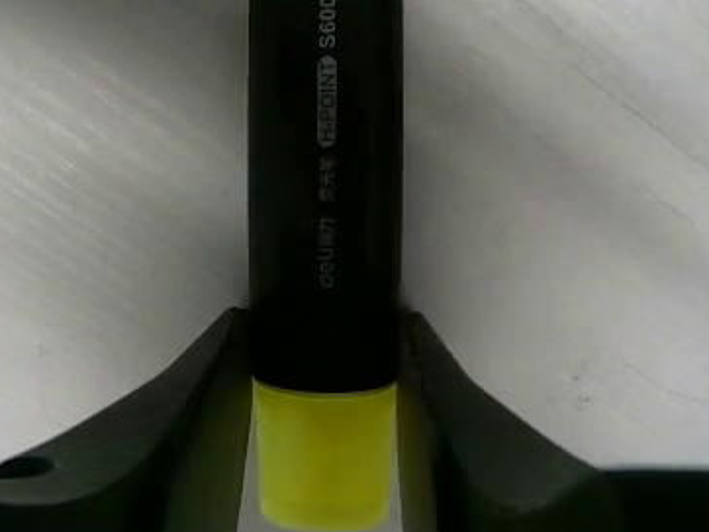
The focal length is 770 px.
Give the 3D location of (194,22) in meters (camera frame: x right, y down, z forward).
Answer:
(-0.027, -0.041, 0.128)

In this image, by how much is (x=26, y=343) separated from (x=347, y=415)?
0.067 m

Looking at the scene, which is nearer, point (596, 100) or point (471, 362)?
point (596, 100)

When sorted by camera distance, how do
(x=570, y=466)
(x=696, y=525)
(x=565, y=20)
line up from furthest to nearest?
1. (x=565, y=20)
2. (x=570, y=466)
3. (x=696, y=525)

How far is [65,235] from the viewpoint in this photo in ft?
0.471

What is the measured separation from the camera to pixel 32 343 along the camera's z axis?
6.00 inches

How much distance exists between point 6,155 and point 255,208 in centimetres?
4.8

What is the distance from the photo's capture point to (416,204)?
0.461 ft

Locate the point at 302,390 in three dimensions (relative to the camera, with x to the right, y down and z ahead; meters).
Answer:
(-0.009, 0.021, 0.134)

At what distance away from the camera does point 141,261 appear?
5.72 inches

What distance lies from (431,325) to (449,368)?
1.41 inches

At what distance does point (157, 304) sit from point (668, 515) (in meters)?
0.127

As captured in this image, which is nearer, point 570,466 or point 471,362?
point 570,466

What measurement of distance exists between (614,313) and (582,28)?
55 mm

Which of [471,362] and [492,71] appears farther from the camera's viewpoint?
[471,362]

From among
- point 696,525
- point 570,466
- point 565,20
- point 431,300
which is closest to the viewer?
point 696,525

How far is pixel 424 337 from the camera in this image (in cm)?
12.9

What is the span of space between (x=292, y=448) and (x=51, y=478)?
0.071 meters

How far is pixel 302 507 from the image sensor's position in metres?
0.141

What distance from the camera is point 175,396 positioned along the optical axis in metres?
0.100

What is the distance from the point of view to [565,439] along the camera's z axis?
160 mm

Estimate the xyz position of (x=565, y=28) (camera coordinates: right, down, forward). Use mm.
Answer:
(36, -40, 128)

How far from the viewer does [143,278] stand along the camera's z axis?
0.147m
